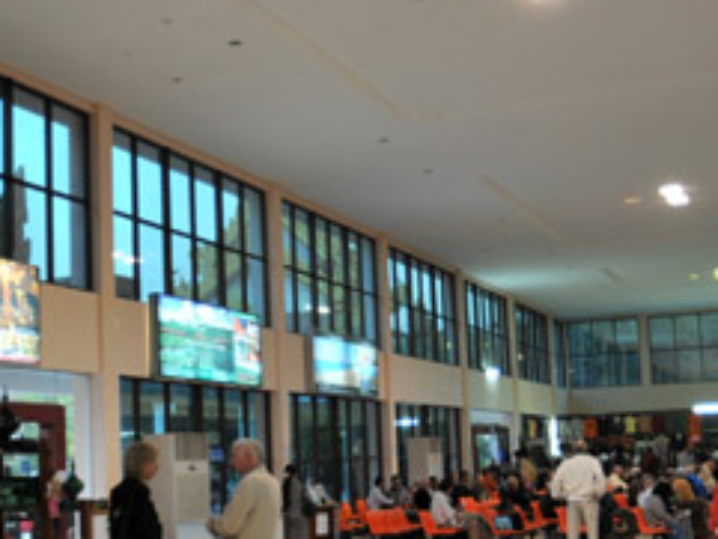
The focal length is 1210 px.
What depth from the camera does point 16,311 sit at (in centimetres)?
1209

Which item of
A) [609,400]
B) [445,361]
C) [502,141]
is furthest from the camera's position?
[609,400]

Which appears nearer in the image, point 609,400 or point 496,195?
point 496,195

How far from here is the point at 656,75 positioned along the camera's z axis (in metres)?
14.4

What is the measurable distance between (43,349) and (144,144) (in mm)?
3870

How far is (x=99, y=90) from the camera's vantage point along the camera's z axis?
13.7 m

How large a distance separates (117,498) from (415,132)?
10.0m

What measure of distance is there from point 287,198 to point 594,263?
418 inches

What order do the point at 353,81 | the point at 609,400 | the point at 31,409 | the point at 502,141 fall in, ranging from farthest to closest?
the point at 609,400 → the point at 502,141 → the point at 353,81 → the point at 31,409

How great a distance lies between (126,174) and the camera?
1511 cm

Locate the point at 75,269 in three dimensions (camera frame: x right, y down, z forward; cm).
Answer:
(-328, -1, 1384)

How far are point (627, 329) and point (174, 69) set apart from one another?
28.3m

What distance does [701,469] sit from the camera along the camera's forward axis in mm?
21708

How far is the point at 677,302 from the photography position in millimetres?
35885

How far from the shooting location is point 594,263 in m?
28.2

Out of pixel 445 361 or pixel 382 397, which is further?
pixel 445 361

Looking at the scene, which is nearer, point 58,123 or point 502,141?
point 58,123

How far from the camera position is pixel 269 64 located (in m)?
13.0

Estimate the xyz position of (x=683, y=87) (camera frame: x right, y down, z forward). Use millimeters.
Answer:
(3680, -2086, 14880)

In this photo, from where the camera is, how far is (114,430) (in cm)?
1378

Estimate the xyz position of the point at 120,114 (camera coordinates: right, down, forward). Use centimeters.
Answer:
(-292, -191, 1471)

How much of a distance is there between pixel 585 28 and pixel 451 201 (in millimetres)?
8428

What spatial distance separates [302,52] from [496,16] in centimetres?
198
